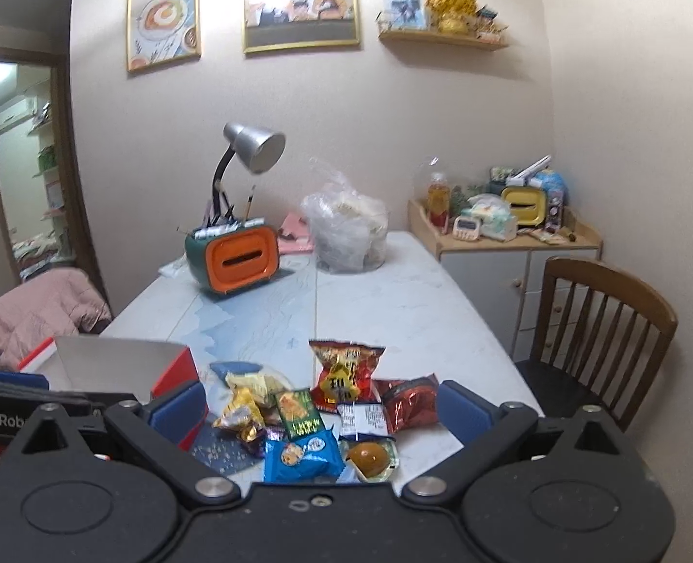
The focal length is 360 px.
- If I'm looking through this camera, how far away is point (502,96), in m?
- About 1.082 m
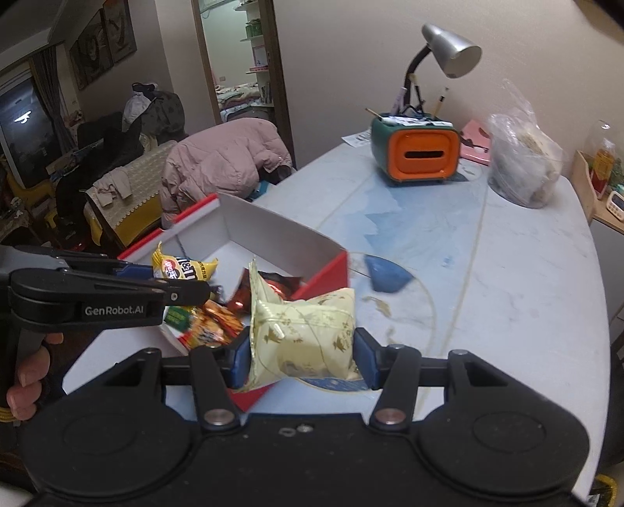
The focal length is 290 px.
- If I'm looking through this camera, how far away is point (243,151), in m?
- About 1.049 m
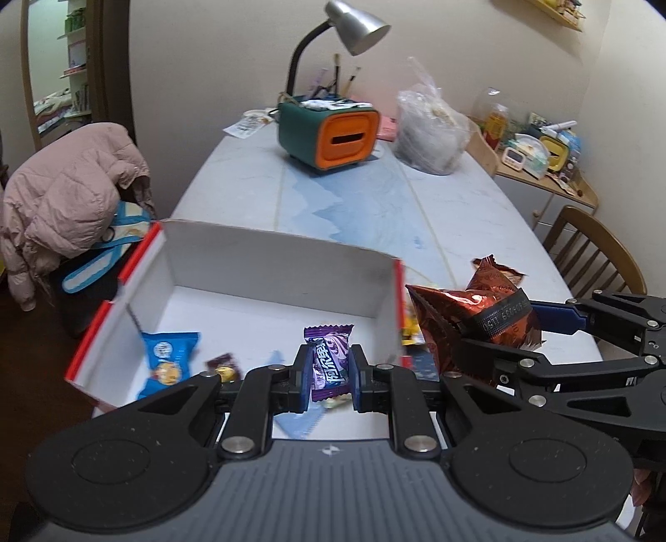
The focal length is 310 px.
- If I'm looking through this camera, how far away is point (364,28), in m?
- About 0.566 m
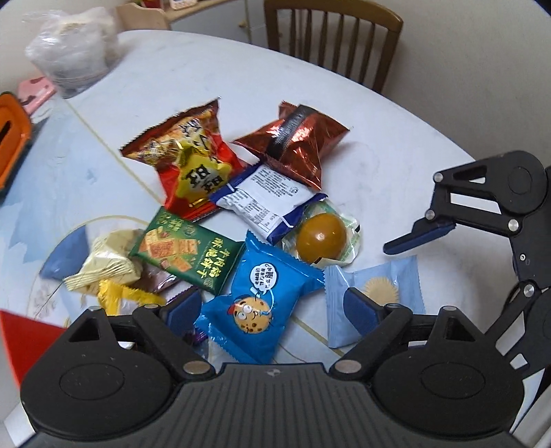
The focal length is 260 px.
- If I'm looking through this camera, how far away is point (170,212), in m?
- About 0.205 m
